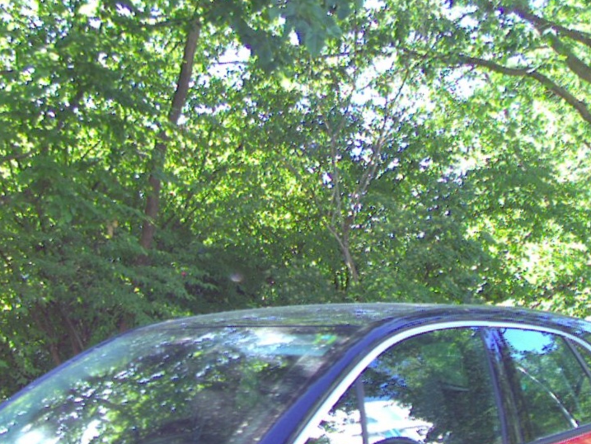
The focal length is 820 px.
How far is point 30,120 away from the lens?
5.52 metres

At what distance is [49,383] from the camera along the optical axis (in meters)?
2.75

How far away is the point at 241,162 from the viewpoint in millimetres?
12819

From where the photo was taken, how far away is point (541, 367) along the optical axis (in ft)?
10.4

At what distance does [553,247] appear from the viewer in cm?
1394

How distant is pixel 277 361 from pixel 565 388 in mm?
1459

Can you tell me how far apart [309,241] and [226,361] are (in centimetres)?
897

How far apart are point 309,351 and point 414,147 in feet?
30.3

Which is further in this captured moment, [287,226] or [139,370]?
[287,226]

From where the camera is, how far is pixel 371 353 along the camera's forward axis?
2.34 m

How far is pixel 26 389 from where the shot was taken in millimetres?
2864

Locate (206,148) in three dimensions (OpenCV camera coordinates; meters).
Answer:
(-1.27, -0.99, 11.66)

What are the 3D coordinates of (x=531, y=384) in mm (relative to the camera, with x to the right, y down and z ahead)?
(816, 561, 3076)

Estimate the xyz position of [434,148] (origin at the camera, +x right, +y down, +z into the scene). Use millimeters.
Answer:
(1728, -883, 11354)

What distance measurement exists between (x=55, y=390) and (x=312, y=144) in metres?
8.52

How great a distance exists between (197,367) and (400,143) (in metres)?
9.90

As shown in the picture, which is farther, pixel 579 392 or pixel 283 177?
pixel 283 177

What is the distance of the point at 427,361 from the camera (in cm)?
266

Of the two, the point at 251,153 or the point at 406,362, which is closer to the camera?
the point at 406,362

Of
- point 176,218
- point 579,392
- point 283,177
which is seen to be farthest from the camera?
point 283,177

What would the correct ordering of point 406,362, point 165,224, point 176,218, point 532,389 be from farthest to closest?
point 176,218
point 165,224
point 532,389
point 406,362

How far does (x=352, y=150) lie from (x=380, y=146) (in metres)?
0.61

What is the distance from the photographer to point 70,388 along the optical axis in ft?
8.71
